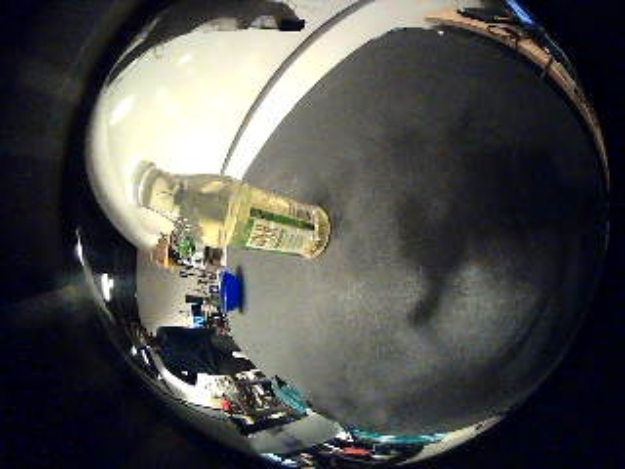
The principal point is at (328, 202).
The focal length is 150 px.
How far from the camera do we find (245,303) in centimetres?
31.9

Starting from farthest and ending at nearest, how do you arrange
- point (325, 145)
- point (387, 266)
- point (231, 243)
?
1. point (325, 145)
2. point (387, 266)
3. point (231, 243)

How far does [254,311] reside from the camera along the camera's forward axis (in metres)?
0.27

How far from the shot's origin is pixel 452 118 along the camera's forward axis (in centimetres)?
12.6

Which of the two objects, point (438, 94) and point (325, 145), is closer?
point (438, 94)

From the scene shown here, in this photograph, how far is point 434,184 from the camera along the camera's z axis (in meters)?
0.12

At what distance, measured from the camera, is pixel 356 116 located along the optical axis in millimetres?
237

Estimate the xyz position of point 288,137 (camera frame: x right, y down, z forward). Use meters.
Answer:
(-0.175, -0.196, 0.441)

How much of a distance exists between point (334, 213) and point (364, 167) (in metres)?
0.07

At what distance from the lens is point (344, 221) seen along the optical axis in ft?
0.59

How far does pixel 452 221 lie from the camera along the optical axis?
0.341 ft

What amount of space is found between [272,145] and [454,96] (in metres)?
0.61

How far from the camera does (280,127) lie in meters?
0.57

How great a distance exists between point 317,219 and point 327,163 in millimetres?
107

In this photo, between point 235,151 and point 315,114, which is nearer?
point 315,114

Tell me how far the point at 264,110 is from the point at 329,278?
726mm

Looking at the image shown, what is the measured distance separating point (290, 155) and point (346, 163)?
0.736 ft

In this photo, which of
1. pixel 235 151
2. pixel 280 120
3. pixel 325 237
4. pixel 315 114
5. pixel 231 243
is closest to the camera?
pixel 231 243

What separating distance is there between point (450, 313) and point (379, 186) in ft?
0.47

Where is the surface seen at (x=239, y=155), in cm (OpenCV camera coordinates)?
(-60.4, -25.0, 73.4)

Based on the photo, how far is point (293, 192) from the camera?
0.29 metres

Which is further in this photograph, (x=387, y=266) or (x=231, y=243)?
(x=387, y=266)

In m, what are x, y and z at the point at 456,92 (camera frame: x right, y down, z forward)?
(0.144, -0.133, 0.127)
